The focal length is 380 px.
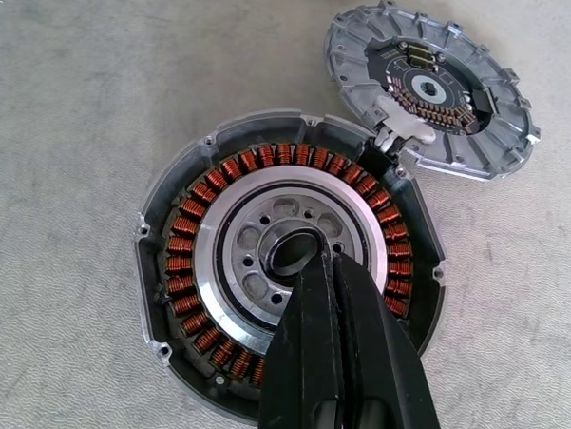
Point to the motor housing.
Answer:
[199,268]

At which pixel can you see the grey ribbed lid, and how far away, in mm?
(431, 87), 145 mm

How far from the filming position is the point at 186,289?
0.345ft

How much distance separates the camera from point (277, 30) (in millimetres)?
163

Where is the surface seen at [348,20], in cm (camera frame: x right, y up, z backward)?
(2.4, 7.4, -14.2)

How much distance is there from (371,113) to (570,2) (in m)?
0.16

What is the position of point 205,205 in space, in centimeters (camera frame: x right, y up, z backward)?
(-2.4, 0.3, -11.4)

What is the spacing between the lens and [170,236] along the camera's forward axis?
109 millimetres

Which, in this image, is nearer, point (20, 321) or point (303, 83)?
point (20, 321)

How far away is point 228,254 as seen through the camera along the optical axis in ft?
0.35

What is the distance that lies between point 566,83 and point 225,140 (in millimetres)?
167

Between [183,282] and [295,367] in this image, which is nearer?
[295,367]

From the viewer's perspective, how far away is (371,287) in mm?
79

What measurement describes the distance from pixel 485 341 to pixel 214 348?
0.10 m

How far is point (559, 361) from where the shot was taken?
0.14 m

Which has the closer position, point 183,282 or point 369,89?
point 183,282

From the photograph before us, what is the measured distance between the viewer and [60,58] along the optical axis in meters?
0.14

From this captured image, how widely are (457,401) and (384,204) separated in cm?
7.2

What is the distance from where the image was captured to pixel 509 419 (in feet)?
0.42
